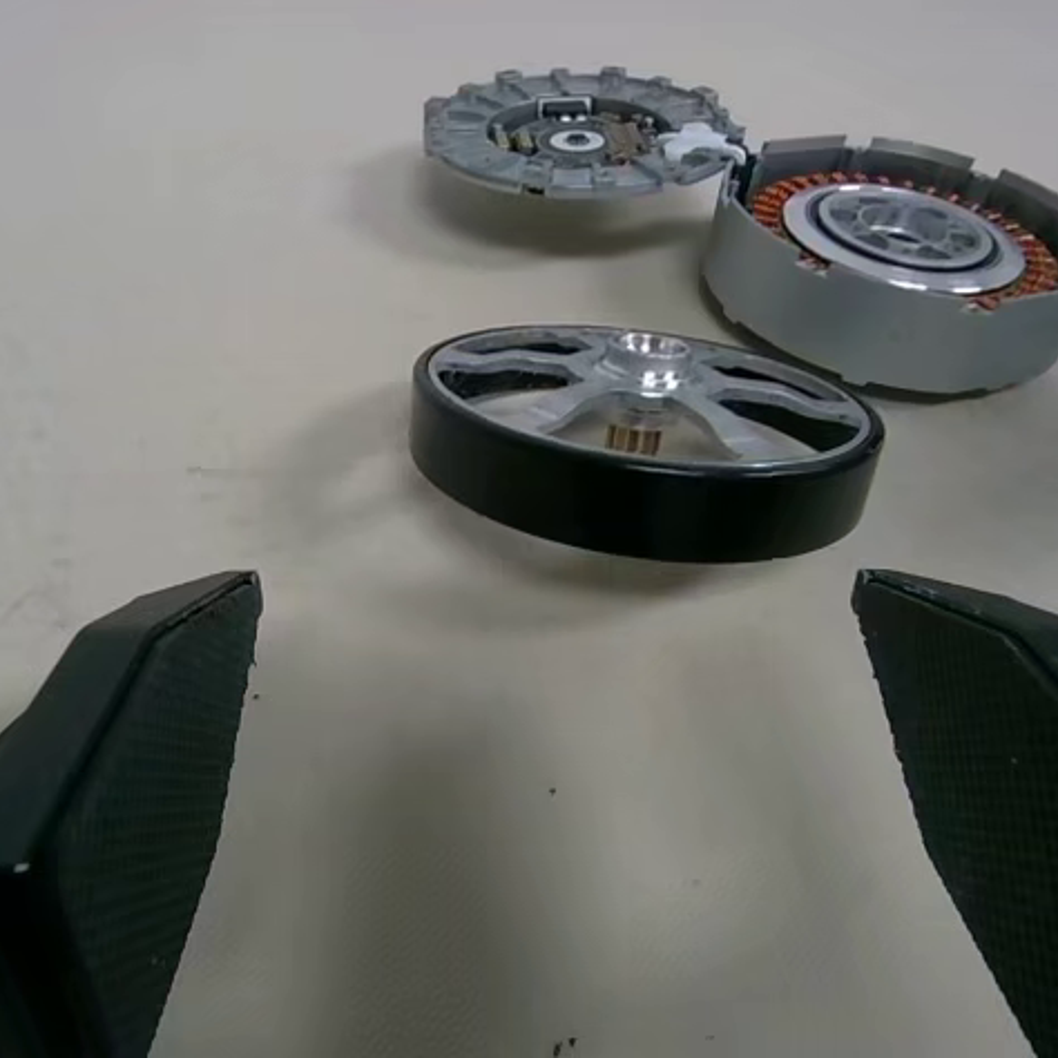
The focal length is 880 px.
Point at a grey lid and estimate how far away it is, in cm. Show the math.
Location: (608, 132)
Edge pixels: (425, 132), (742, 132)
Span in pixels = 742 - 425 = 317 px
Real span ~ 8.7 cm
Distance = focal length * real span / span in pixels = 880 * 8.7 / 317 = 24.2 cm
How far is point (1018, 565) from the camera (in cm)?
16.2
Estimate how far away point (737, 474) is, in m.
0.120
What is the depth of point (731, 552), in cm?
12.4
